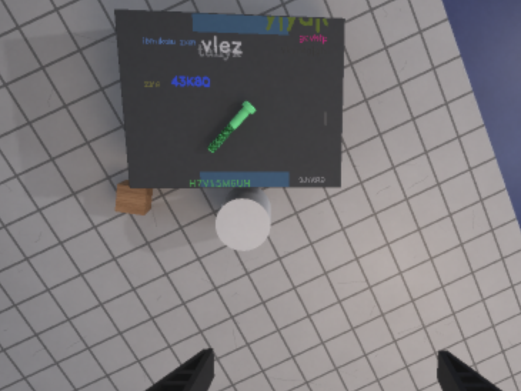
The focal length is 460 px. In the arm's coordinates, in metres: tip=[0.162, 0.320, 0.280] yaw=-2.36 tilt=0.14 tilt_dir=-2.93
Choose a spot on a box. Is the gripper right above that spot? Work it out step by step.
Box: at (210, 87)
Where the gripper would land: (290, 188)
Offset right in the picture ≈ -0.056 m
Offset up in the picture ≈ 0.083 m
Picture right, in the arm's axes = (cos(yaw), sin(yaw)) = (cos(-2.36), sin(-2.36)) = (-0.710, -0.704)
Picture up, in the arm's axes = (-sin(yaw), cos(yaw)) = (0.704, -0.710)
Move = offset right * picture right + offset up * picture up = -0.056 * (-0.710, -0.704) + 0.083 * (0.704, -0.710) = (0.098, -0.020) m
Target = tip + move = (0.162, 0.320) + (0.098, -0.020) = (0.260, 0.300) m
Distance to move = sqrt(0.098^2 + (-0.020)^2) = 0.100 m
Lined up (within 0.02 m)? 0.100 >= 0.02, so no
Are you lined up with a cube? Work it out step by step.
Cube: at (133, 199)
Where the gripper would land: (290, 188)
Offset right in the picture ≈ -0.127 m
Offset up in the picture ≈ -0.003 m
Picture right, in the arm's axes = (cos(yaw), sin(yaw)) = (cos(-2.36), sin(-2.36)) = (-0.710, -0.704)
Picture up, in the arm's axes = (-sin(yaw), cos(yaw)) = (0.704, -0.710)
Move = offset right * picture right + offset up * picture up = -0.127 * (-0.710, -0.704) + (-0.003) * (0.704, -0.710) = (0.088, 0.092) m
Target = tip + move = (0.162, 0.320) + (0.088, 0.092) = (0.250, 0.412) m
Distance to move = sqrt(0.088^2 + 0.092^2) = 0.127 m
Lined up (within 0.02 m)? 0.127 >= 0.02, so no
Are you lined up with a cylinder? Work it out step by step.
Cylinder: at (244, 219)
Where the gripper would land: (290, 188)
Offset right in the picture ≈ -0.037 m
Offset up in the picture ≈ -0.013 m
Picture right, in the arm's axes = (cos(yaw), sin(yaw)) = (cos(-2.36), sin(-2.36)) = (-0.710, -0.704)
Picture up, in the arm's axes = (-sin(yaw), cos(yaw)) = (0.704, -0.710)
Move = offset right * picture right + offset up * picture up = -0.037 * (-0.710, -0.704) + (-0.013) * (0.704, -0.710) = (0.017, 0.035) m
Target = tip + move = (0.162, 0.320) + (0.017, 0.035) = (0.179, 0.355) m
Distance to move = sqrt(0.017^2 + 0.035^2) = 0.039 m
Lined up (within 0.02 m)? 0.039 >= 0.02, so no
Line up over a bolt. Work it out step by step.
Bolt: at (231, 126)
Where the gripper would land: (290, 188)
Offset right in the picture ≈ -0.042 m
Offset up in the picture ≈ 0.057 m
Picture right, in the arm's axes = (cos(yaw), sin(yaw)) = (cos(-2.36), sin(-2.36)) = (-0.710, -0.704)
Picture up, in the arm's axes = (-sin(yaw), cos(yaw)) = (0.704, -0.710)
Move = offset right * picture right + offset up * picture up = -0.042 * (-0.710, -0.704) + 0.057 * (0.704, -0.710) = (0.070, -0.011) m
Target = tip + move = (0.162, 0.320) + (0.070, -0.011) = (0.232, 0.309) m
Distance to move = sqrt(0.070^2 + (-0.011)^2) = 0.071 m
Lined up to begin with (within 0.02 m)? 0.071 >= 0.02, so no
